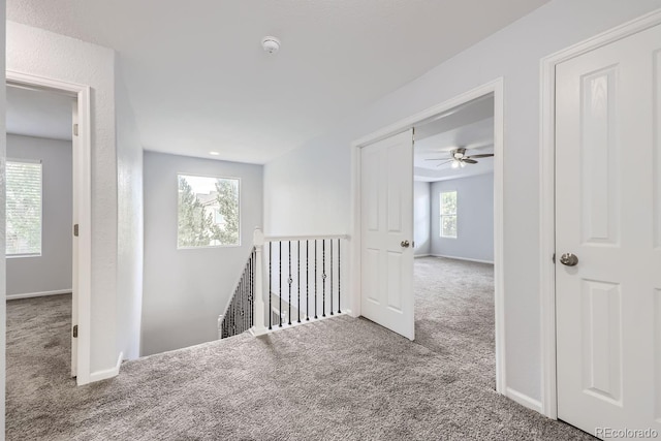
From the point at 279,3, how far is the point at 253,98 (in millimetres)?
1288

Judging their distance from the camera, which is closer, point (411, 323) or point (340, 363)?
point (340, 363)

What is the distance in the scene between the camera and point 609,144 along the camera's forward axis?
1.37m

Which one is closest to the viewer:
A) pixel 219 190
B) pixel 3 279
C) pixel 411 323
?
pixel 3 279

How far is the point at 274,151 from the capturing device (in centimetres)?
491

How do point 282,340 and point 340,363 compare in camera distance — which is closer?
point 340,363

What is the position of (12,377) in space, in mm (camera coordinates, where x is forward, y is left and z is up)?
(1950, 2223, -1099)

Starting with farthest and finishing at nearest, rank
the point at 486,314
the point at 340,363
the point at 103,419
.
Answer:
1. the point at 486,314
2. the point at 340,363
3. the point at 103,419

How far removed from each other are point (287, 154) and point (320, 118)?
1738 millimetres

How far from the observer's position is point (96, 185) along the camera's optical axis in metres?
1.92

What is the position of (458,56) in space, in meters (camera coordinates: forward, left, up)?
(2.06, -0.94, 1.21)

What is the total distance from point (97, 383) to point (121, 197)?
1357 millimetres

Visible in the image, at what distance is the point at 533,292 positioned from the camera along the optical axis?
164 centimetres

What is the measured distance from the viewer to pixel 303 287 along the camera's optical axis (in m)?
4.55

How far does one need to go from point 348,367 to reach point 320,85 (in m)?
2.39

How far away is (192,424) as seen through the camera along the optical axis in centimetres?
152

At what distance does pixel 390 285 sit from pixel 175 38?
8.74 ft

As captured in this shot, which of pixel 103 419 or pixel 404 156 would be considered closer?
pixel 103 419

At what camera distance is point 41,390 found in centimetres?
180

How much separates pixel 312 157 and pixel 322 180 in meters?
0.50

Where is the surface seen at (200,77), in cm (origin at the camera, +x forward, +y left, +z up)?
(239, 111, 122)

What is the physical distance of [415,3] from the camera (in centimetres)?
160

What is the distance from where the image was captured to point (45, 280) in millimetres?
4145
